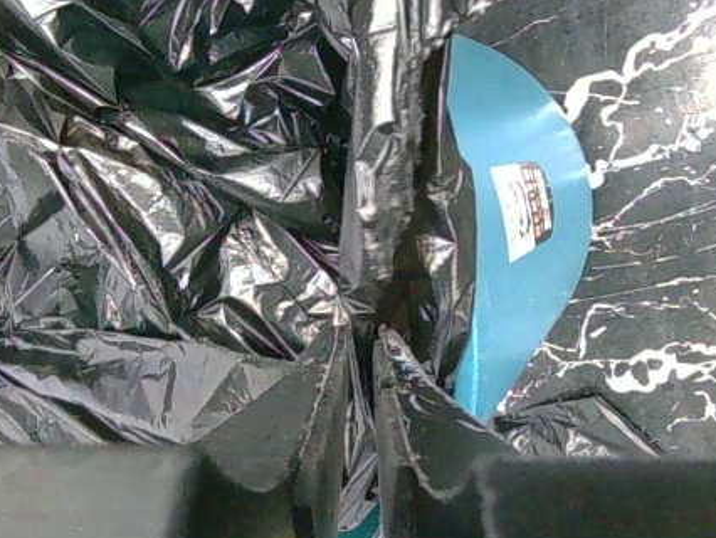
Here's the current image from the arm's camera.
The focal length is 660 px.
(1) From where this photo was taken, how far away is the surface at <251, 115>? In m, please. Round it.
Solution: Around 0.18 meters.
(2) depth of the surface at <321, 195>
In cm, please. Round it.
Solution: Around 18 centimeters.
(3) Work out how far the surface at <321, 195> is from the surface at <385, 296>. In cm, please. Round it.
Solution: Around 4 centimeters.
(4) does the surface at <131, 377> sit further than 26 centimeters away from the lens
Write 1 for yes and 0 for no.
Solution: 0
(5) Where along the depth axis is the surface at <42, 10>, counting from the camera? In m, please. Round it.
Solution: Around 0.17 meters.
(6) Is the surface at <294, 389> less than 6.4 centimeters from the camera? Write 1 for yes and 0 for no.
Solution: 0
